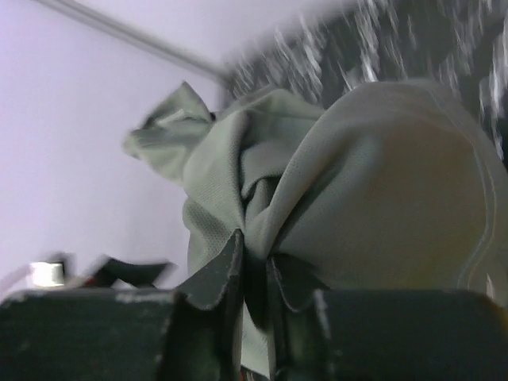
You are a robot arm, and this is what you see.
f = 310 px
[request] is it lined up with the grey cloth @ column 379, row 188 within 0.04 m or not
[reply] no
